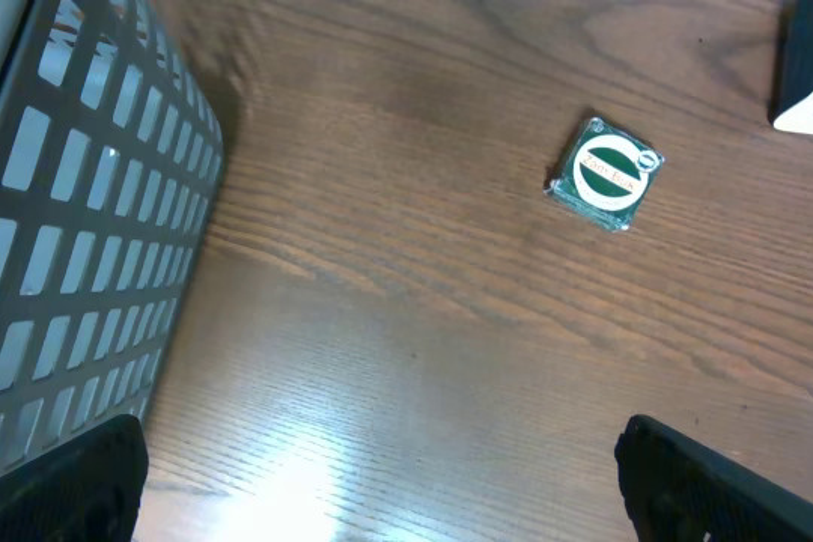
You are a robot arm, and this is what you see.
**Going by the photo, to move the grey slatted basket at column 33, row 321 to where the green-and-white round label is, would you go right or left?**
right

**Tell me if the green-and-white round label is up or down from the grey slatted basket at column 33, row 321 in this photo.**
up

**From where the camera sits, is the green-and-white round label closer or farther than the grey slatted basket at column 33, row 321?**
farther

